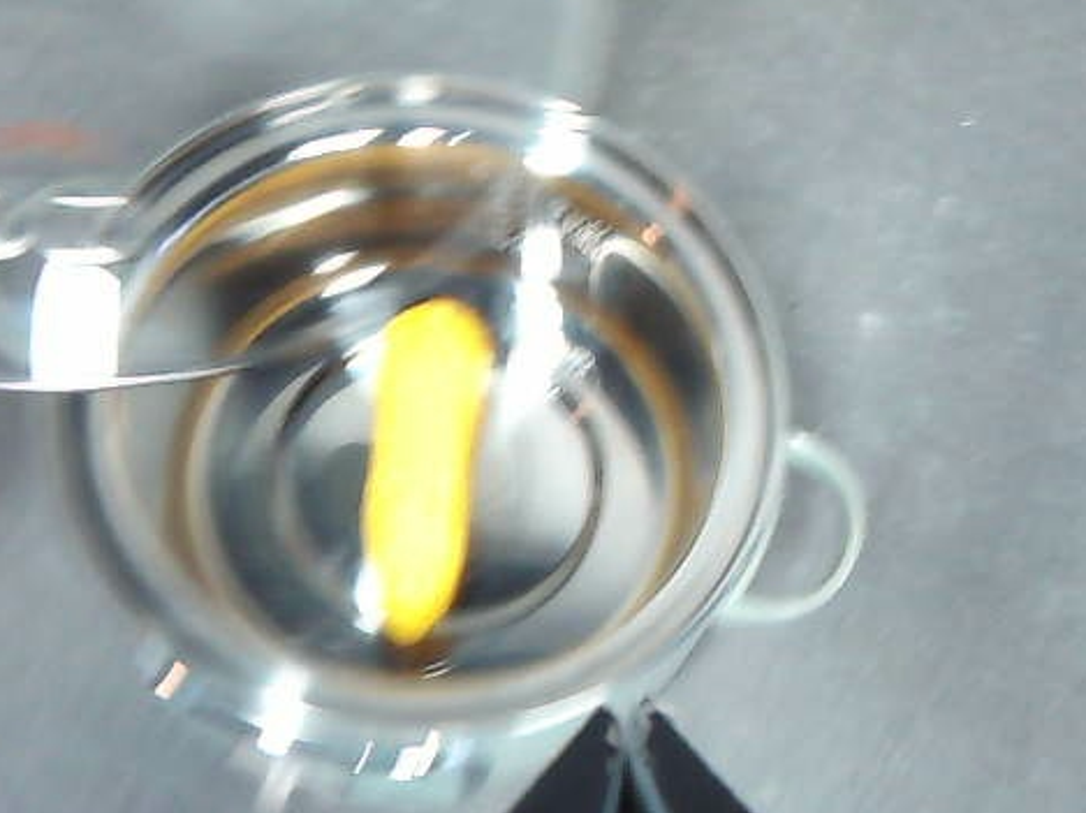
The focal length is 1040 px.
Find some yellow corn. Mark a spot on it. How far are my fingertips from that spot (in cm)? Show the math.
Where the fingertips would meet: at (635, 733), depth ≈ 13.4 cm
Yellow corn: at (436, 343), depth ≈ 38.9 cm
Ahead = object depth − fingertip depth = 38.9 − 13.4 = 25.5 cm
Right of the fingertips ≈ -7.4 cm
Down from the fingertips ≈ -9.6 cm
Straight-line distance = √(ahead² + right² + down²) = √(25.5² + (-7.4)² + (-9.6)²) = 28.2 cm
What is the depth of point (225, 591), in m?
0.353
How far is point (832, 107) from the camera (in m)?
0.562
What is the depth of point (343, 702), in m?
0.313
